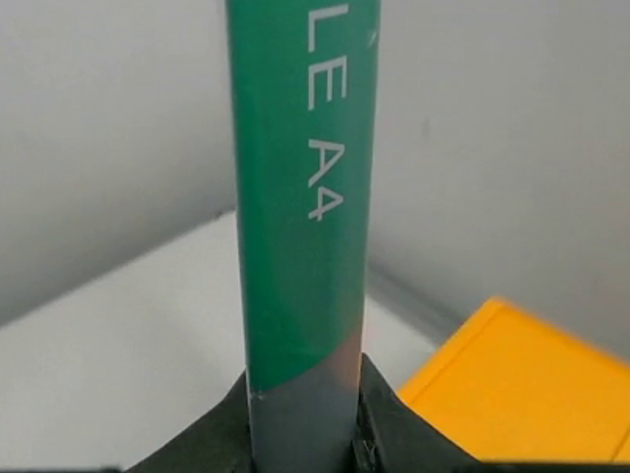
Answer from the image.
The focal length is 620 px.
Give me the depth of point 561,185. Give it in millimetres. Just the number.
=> 577
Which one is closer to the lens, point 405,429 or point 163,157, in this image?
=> point 405,429
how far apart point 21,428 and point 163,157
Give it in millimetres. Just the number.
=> 439
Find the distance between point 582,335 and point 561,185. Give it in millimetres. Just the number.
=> 164
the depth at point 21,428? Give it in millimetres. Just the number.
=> 609
